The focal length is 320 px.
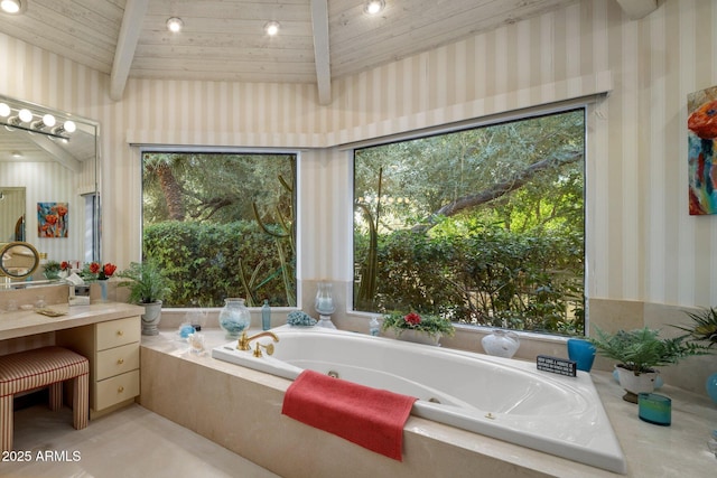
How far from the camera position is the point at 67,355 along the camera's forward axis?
2227 millimetres

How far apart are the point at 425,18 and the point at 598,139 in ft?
5.01

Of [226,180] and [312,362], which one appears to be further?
[226,180]

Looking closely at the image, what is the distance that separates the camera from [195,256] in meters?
3.22

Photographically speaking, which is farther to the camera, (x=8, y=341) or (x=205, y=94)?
(x=205, y=94)

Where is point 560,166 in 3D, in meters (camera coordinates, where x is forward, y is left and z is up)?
(2.32, -1.45, 0.52)

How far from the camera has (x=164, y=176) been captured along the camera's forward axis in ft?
10.4

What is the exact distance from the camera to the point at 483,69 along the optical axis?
2432mm

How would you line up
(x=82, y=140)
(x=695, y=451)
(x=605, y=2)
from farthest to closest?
(x=82, y=140) > (x=605, y=2) > (x=695, y=451)

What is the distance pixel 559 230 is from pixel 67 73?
161 inches

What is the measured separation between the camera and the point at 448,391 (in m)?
2.15

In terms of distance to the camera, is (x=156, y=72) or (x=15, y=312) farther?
(x=156, y=72)

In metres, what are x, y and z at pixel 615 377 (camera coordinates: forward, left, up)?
(1.86, -1.47, -0.80)

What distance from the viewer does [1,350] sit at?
2400 millimetres

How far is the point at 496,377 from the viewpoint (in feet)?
6.49

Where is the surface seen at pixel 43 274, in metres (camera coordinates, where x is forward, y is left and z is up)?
(2.54, 2.47, -0.28)

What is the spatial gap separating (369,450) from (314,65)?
303cm

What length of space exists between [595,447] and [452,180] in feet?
6.50

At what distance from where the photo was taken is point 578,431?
1.29 meters

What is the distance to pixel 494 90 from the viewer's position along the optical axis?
7.82 ft

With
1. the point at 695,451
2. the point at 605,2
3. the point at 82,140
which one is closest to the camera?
the point at 695,451

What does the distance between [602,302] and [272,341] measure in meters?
2.30

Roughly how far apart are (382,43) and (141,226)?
2743 millimetres
